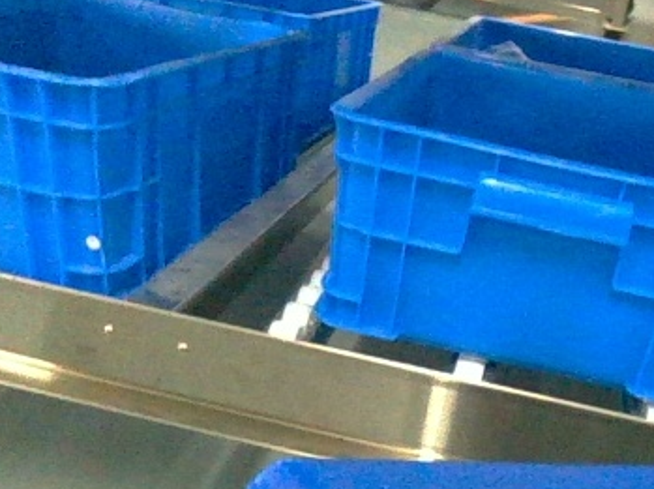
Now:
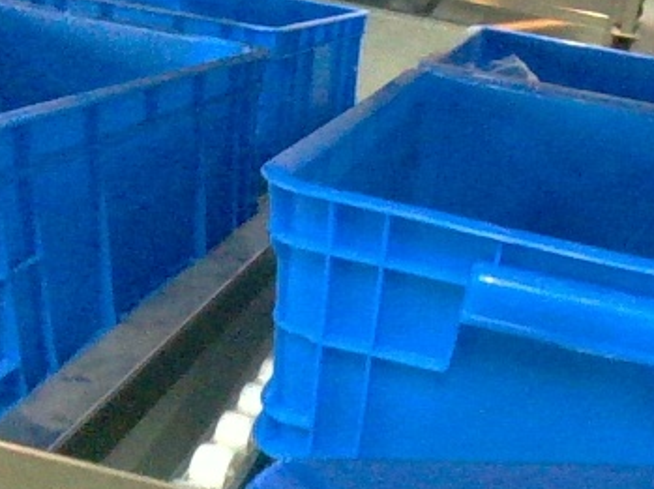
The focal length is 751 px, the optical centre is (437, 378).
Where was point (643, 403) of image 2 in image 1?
[600, 276]
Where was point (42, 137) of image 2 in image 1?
[164, 88]
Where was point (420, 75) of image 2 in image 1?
[433, 54]
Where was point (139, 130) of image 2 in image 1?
[221, 89]
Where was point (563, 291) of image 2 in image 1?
[541, 189]
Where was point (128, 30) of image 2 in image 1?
[190, 15]
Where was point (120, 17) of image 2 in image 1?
[179, 5]
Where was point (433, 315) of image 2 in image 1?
[451, 212]
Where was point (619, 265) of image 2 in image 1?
[579, 170]
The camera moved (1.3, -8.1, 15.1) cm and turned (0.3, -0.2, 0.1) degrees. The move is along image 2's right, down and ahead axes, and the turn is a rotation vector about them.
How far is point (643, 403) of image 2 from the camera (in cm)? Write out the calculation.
Match in image 1: (600, 276)
Lens distortion: small
Without the rotation = (600, 276) rotated by (-0.3, 0.2, -0.1) degrees = (602, 280)
Disparity in y = 280 − 403 = -123 px
Pixels from centre = 280 − 378 = -98 px
Depth = (focal length × move down − pixels from centre × move ahead) / disparity = (751 × (-8.1) − (-98) × 15.1) / (-123) = (-6083.1 − (-1479.8)) / (-123) = -4603.3 / (-123) = 37.4 cm
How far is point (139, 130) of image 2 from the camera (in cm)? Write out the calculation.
Match in image 1: (221, 89)
Lens distortion: small
Without the rotation = (221, 89) rotated by (-0.3, 0.2, -0.1) degrees = (224, 94)
Disparity in x = 224 − 139 = 85 px
Pixels from centre = 224 − 437 = -213 px
Depth = (focal length × move right − pixels from centre × move ahead) / disparity = (751 × 1.3 − (-213) × 15.1) / 85 = (976.3 − (-3216.3)) / 85 = 4192.6 / 85 = 49.3 cm
